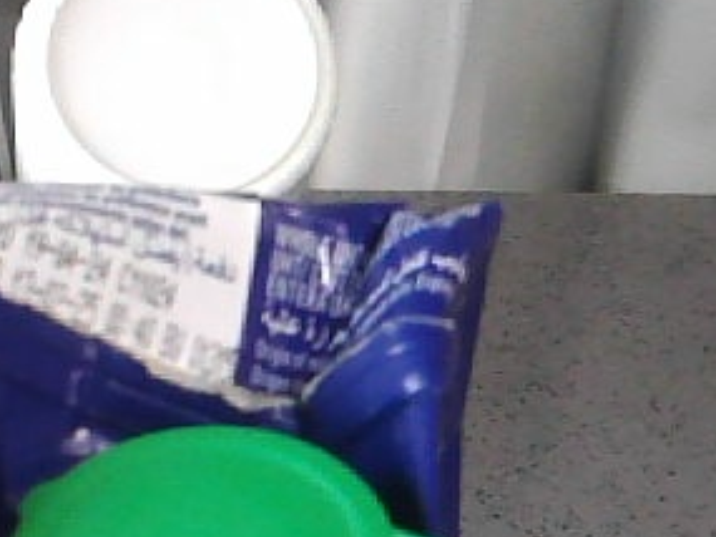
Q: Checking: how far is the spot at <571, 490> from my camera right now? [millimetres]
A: 391 millimetres.
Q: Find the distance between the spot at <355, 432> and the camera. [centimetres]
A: Depth: 10.0 centimetres.
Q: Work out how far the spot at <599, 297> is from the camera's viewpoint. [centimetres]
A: Roughly 49.1 centimetres from the viewpoint.
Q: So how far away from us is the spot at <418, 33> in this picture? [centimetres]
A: Close to 50.9 centimetres.
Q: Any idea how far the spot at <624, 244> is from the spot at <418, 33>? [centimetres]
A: Close to 12.2 centimetres.
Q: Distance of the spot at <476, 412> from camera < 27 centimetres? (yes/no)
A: no
